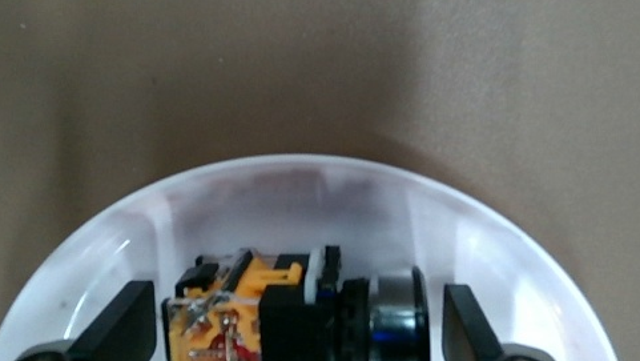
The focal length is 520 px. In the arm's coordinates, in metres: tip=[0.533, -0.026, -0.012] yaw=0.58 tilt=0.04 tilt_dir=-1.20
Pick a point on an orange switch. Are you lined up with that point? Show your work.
Orange switch: at (289, 333)
Where the gripper would land: (304, 299)
Offset right in the picture ≈ -0.002 m
Offset up in the picture ≈ 0.012 m, after correcting for the viewing angle (in raw pixels, the point is below the landing spot)
Picture right, in the arm's axes = (cos(yaw), sin(yaw)) = (cos(0.58), sin(0.58)) = (0.836, 0.548)
Picture up, in the arm's axes = (-sin(yaw), cos(yaw)) = (-0.548, 0.836)
Move = offset right · picture right + offset up · picture up = -0.002 · (0.836, 0.548) + 0.012 · (-0.548, 0.836) = (-0.008, 0.009) m
Target = tip + move = (0.533, -0.026) + (-0.008, 0.009) = (0.525, -0.017) m
Length of the move = √((-0.008)² + 0.009²) = 0.012 m
Lined up (within 0.02 m)? 0.012 < 0.02, so yes
